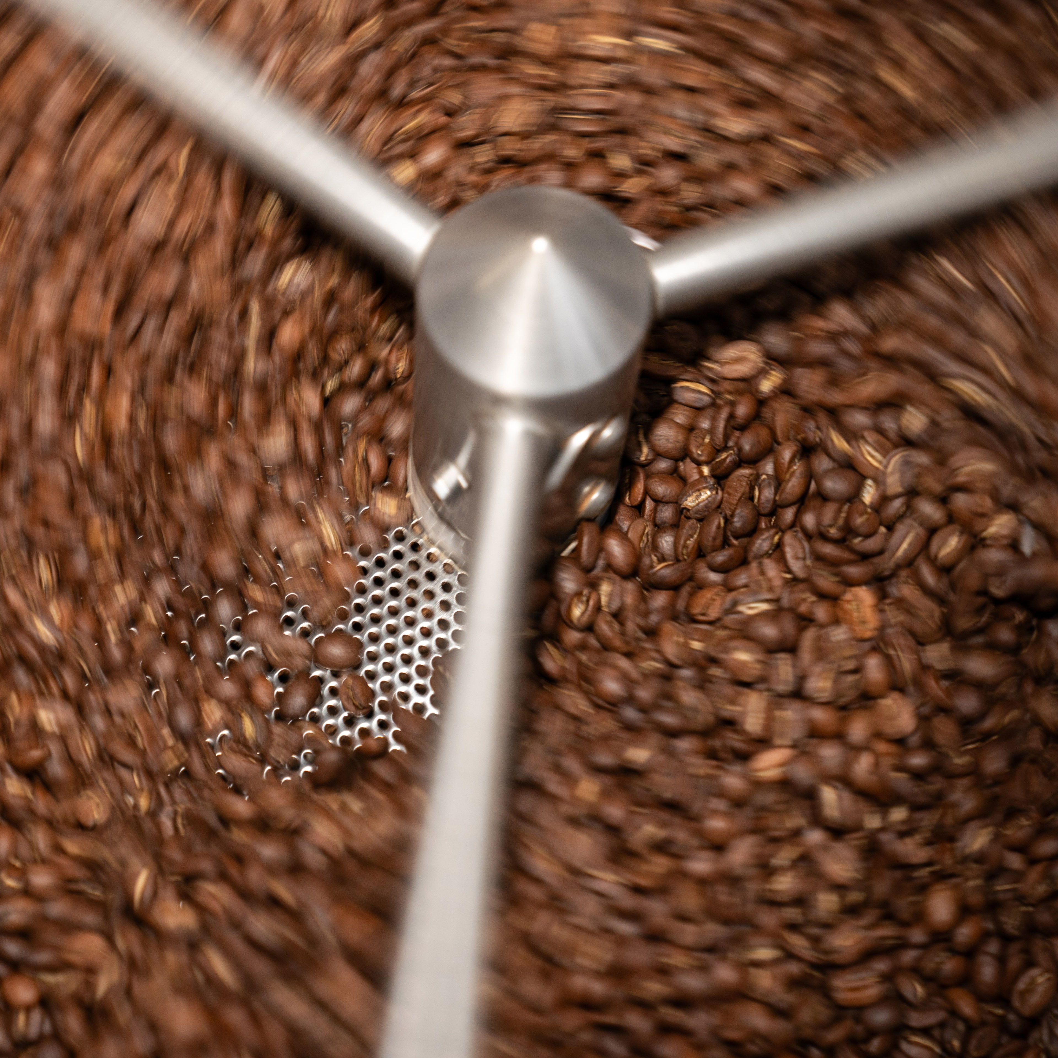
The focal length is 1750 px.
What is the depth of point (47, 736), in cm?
38.7
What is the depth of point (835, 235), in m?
0.397
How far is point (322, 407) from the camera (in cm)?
46.2
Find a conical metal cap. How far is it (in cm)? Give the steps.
Position in the image: (534, 293)
Endpoints: (418, 282), (651, 304)
Size in pixels = sqrt((651 - 418)**2 + (304 - 282)**2) = 234 px
Actual size ~ 5.2 cm
Distance = focal length * actual size / size in pixels = 1750 * 5.2 / 234 = 38.9 cm
